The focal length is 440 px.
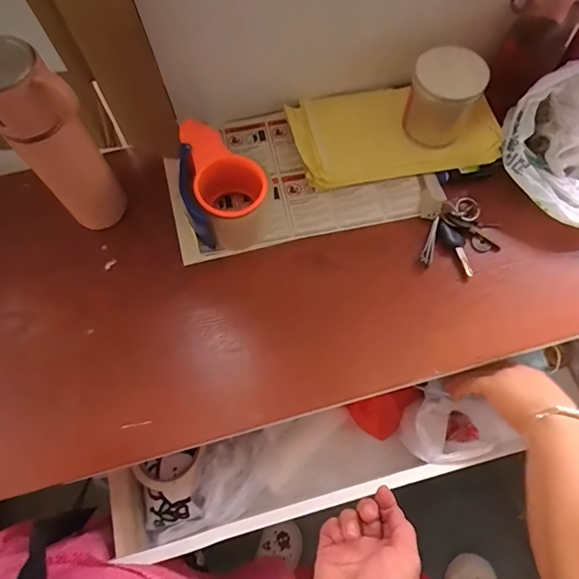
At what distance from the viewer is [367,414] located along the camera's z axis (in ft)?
1.847

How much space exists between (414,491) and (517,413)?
804 millimetres

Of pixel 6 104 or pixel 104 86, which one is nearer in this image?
pixel 6 104

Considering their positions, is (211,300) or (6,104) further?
(211,300)

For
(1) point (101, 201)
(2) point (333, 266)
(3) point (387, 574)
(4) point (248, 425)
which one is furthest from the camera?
(1) point (101, 201)

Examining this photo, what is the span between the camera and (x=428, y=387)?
552 mm

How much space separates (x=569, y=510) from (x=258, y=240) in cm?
38.0

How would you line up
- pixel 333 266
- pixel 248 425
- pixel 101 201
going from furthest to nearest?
1. pixel 101 201
2. pixel 333 266
3. pixel 248 425

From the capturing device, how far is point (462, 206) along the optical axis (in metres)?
0.511

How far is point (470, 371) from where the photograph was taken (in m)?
0.501

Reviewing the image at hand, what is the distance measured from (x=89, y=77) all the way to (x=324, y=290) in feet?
1.068

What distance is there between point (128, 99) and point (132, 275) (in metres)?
0.231

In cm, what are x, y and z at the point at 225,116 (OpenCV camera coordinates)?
(-8.8, -24.1, 60.9)

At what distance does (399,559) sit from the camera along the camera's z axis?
12.64 inches

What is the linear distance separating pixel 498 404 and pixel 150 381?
362mm

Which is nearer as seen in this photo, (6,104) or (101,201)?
(6,104)

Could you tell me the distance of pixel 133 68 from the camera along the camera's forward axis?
498 millimetres

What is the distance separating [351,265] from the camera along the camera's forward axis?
0.497 metres

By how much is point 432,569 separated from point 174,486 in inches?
33.26

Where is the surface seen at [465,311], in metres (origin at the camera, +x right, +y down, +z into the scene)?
(0.197, 0.025, 0.489)

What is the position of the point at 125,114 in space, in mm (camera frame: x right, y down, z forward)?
(-219, -233, 584)

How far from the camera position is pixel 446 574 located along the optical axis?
103.7cm

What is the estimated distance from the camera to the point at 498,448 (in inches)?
19.19
